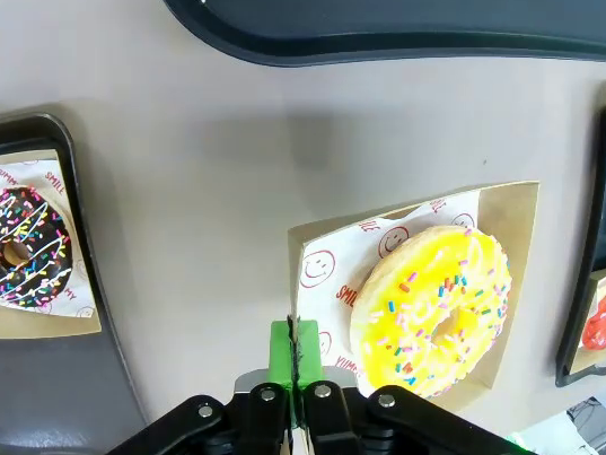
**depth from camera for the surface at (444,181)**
13.5 in

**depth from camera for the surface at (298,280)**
6.1 in

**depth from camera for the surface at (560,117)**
13.6 in

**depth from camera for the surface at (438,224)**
7.0 in

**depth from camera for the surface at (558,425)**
25.9 in

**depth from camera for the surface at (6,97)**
9.7 in

